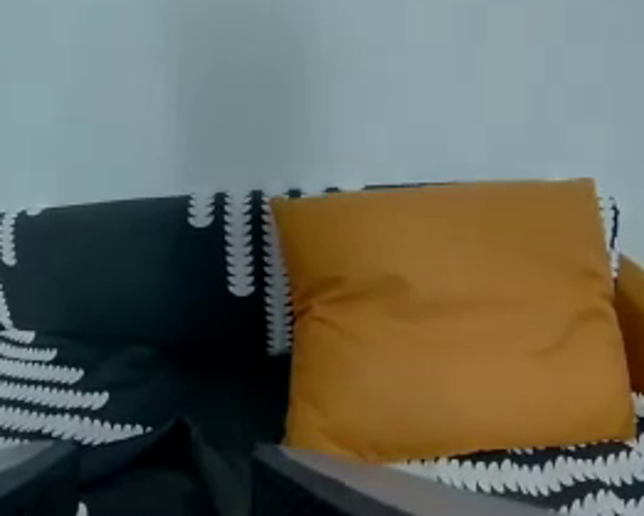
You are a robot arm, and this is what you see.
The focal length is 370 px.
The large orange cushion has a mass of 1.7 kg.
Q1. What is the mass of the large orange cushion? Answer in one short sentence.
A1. The large orange cushion has a mass of 1.7 kg.

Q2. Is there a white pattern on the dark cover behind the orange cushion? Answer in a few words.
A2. Yes, there is.

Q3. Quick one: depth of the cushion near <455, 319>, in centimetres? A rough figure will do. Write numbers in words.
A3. forty-eight centimetres

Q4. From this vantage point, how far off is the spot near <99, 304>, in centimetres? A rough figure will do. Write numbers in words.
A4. sixty-four centimetres

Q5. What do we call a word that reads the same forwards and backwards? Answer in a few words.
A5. A palindrome

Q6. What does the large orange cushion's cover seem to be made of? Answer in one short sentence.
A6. It seems to be made of fabric.

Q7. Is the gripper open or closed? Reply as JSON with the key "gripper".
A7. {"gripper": "open"}

